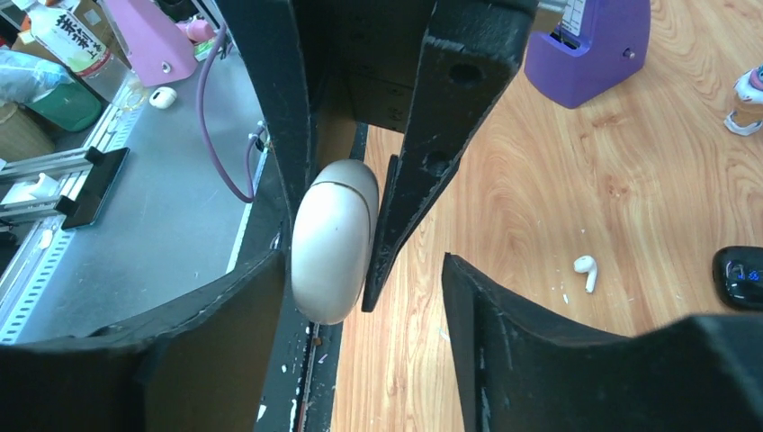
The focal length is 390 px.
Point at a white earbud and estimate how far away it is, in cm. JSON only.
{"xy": [584, 263], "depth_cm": 33.9}
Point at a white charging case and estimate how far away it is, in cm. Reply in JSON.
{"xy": [337, 213], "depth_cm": 11.2}
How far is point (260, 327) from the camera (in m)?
0.119
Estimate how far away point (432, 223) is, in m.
0.422
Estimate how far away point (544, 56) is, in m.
0.432
